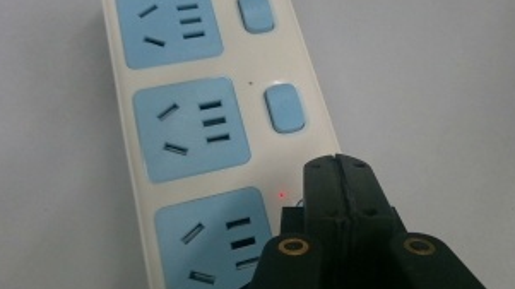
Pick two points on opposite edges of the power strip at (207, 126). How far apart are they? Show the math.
Real size ≈ 7.0 cm
Opposite edges: (126, 140), (325, 106)
Apparent size = √((325 - 126)² + (140 - 106)²) = 202 px
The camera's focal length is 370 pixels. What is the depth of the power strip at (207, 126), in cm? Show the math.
Distance = focal length · real size / apparent size = 370 · 7.0 / 202 = 12.8 cm
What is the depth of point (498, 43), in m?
0.197
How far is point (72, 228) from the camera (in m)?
0.139
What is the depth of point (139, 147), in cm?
12.3
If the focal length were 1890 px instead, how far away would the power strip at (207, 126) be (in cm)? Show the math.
Distance = focal length · real size / apparent size = 1890 · 7.0 / 202 = 65.5 cm
